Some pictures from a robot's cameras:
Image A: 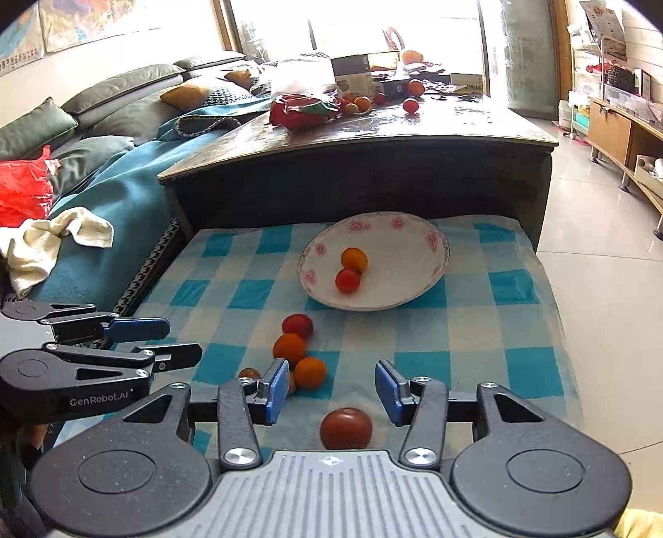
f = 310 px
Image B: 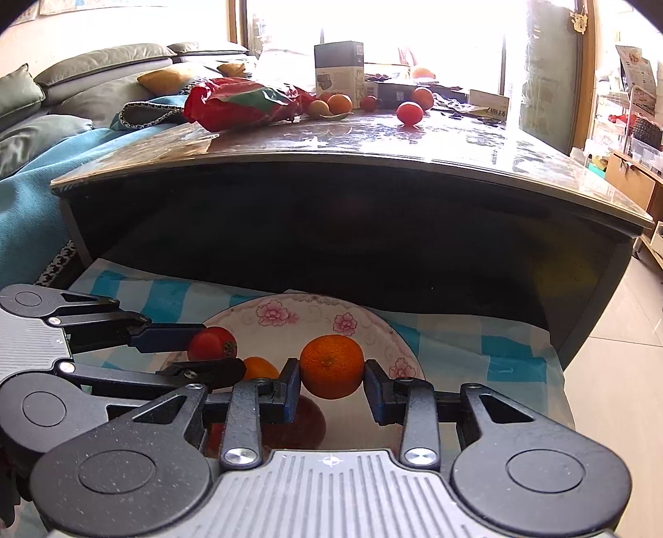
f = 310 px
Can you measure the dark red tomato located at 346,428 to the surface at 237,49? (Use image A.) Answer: 120.0 inches
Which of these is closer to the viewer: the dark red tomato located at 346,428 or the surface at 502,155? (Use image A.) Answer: the dark red tomato located at 346,428
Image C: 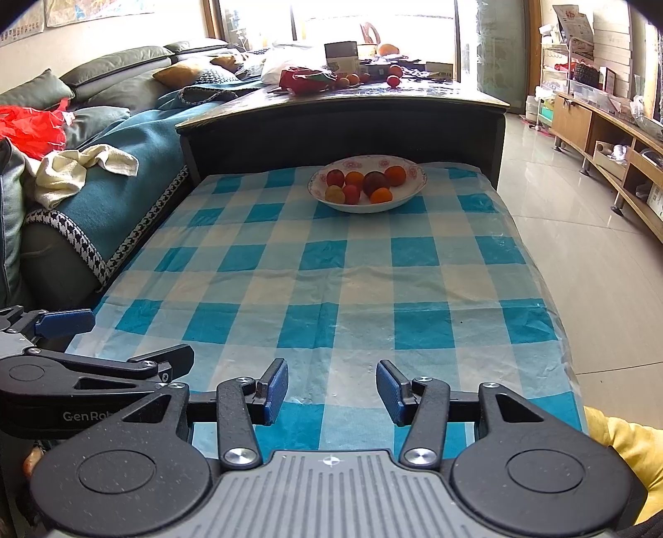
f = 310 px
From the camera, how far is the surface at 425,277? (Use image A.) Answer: 13.1 inches
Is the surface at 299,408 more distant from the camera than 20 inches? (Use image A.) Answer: no
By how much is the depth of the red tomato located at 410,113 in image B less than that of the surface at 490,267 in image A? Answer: 2.4 inches
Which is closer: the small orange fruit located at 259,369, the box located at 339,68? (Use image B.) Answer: the small orange fruit
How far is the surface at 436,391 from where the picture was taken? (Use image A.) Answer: 3.4 inches
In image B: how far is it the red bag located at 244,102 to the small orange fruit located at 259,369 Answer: 9.2 inches
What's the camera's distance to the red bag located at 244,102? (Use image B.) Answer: 9.4 inches
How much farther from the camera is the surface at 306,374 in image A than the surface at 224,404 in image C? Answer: 7.6 inches
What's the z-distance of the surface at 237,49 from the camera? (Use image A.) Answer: 79.8 inches
